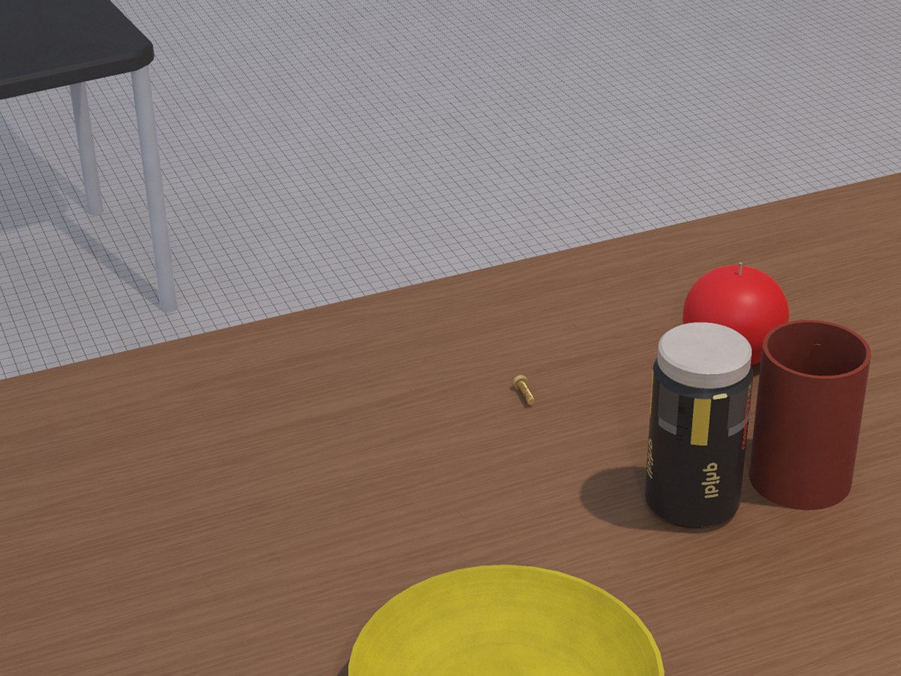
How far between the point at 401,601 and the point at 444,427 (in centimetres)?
23.4

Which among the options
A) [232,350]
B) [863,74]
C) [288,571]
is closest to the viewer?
[288,571]

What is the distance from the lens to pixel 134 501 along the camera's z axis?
3.898 feet

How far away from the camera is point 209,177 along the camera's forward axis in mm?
3138

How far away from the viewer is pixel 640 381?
4.283 feet

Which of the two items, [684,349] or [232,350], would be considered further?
[232,350]

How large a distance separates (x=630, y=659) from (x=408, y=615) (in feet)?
0.461

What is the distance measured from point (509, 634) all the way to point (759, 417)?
24.5 centimetres

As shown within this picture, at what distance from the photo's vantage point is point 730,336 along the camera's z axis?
111.4 cm

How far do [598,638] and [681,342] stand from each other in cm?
20.6

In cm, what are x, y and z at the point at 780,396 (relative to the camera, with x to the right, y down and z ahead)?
(22.3, 3.9, 113.2)

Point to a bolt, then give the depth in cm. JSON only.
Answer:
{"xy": [522, 386], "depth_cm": 128.8}

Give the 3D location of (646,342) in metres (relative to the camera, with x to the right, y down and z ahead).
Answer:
(0.159, 0.004, 1.352)

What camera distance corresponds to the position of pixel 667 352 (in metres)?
1.099

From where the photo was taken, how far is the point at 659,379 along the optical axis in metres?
1.107

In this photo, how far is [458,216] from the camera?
3.000 metres

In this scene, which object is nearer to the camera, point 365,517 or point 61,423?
point 365,517

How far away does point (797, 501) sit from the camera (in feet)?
3.830

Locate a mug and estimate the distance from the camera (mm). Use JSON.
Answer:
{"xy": [809, 414], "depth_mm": 1127}
